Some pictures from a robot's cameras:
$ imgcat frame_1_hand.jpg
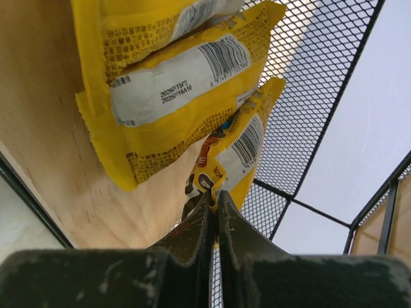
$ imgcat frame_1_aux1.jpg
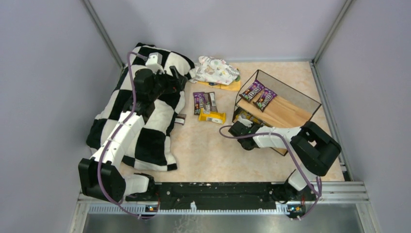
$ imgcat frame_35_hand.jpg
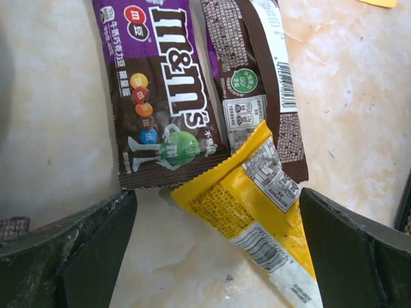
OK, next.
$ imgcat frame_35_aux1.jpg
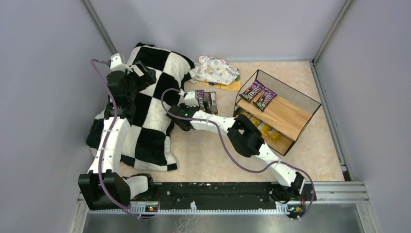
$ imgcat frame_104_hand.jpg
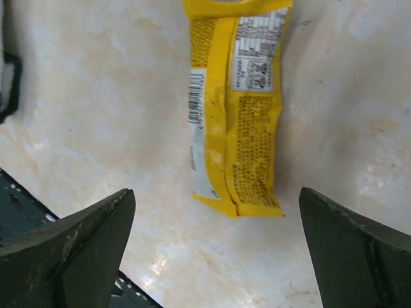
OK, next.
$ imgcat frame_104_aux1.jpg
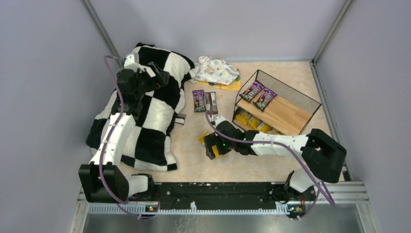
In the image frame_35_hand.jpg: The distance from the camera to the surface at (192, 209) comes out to 13.9 cm.
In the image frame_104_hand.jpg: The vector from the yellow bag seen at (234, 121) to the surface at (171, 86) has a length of 5.9 cm.
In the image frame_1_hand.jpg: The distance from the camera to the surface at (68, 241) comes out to 15.2 cm.
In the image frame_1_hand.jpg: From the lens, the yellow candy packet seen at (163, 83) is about 11.3 cm away.
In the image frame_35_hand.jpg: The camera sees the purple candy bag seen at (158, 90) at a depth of 15.1 cm.
